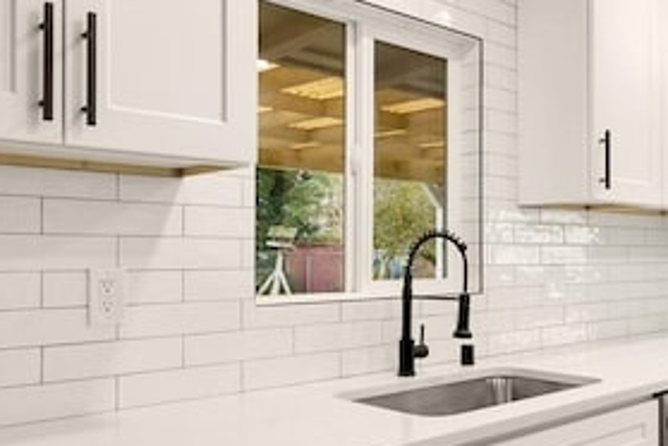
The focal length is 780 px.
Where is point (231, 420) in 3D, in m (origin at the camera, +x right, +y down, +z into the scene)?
(-0.21, 0.42, 1.71)

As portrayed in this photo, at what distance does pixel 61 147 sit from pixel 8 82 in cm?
13

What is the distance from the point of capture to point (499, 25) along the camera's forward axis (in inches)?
108

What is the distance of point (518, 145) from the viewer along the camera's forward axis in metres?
2.76

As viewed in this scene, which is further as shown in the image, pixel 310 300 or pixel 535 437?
pixel 310 300

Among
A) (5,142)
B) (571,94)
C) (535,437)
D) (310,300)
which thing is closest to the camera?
(5,142)

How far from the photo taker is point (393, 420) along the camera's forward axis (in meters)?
1.64

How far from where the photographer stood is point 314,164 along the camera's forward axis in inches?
94.9

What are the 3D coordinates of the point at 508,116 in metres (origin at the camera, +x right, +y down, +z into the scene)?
(0.63, -0.38, 2.76)

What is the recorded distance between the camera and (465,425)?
155 cm

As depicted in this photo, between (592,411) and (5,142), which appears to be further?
(592,411)

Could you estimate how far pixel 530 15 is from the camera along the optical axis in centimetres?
276

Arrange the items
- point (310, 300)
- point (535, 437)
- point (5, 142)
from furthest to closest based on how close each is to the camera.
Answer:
point (310, 300), point (535, 437), point (5, 142)

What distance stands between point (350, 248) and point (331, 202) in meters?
0.15

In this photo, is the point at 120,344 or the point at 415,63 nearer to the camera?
the point at 120,344

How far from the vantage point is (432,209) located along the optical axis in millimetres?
2649

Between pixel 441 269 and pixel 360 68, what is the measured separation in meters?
0.72

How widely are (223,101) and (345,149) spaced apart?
0.86 metres

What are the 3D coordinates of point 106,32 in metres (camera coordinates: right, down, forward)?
(-0.40, -0.34, 1.51)

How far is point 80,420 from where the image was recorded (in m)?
1.74

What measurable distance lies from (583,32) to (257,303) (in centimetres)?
142

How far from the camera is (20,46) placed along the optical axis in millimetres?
1422

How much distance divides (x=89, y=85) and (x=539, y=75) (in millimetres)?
1713
